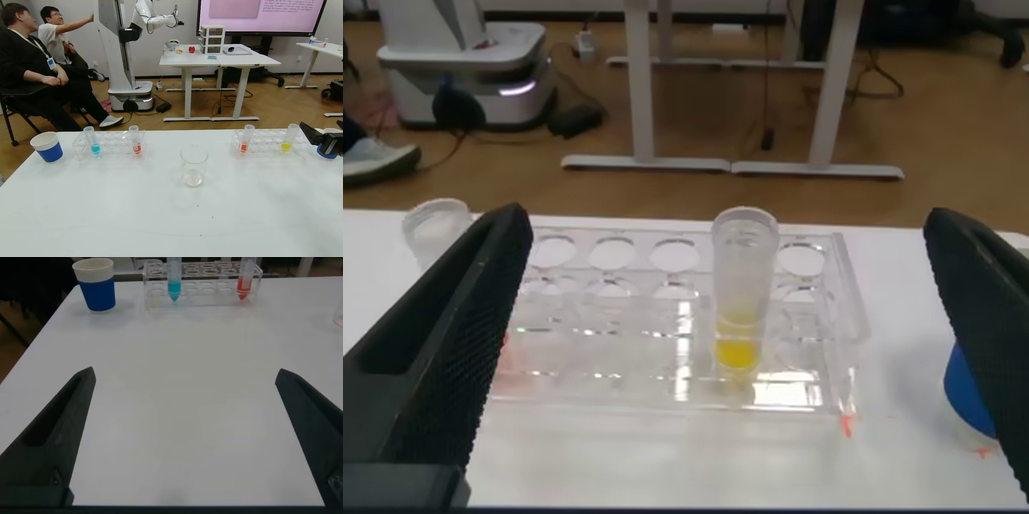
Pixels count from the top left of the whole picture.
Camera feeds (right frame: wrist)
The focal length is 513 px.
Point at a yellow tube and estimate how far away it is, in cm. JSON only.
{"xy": [723, 226], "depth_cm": 23.4}
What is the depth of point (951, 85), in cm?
234.8
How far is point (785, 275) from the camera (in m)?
0.288
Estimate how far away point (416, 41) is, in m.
1.855
